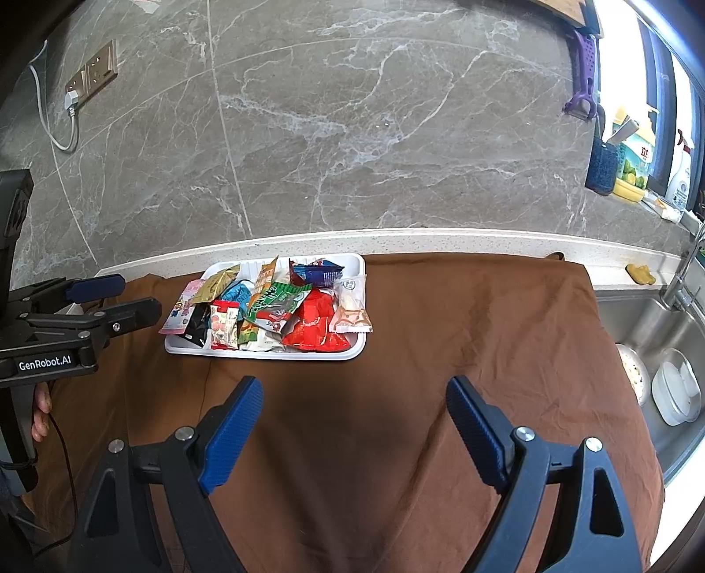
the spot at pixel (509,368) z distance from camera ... 0.291 m
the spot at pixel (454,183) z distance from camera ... 0.380 m
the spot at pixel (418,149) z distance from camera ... 0.339 m
